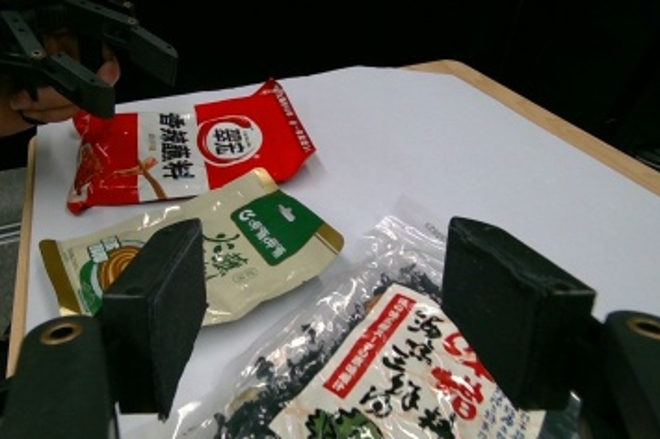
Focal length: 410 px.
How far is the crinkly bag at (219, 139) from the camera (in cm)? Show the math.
True span ~ 20.2 cm
Edges: (79, 163), (301, 126)
Span in pixels = sqrt((301 - 79)**2 + (163 - 126)**2) = 225 px
Distance from the camera = focal length * true span / span in pixels = 410 * 20.2 / 225 = 36.8 cm
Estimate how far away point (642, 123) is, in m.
1.400
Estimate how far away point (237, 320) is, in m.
0.256
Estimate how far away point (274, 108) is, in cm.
42.6
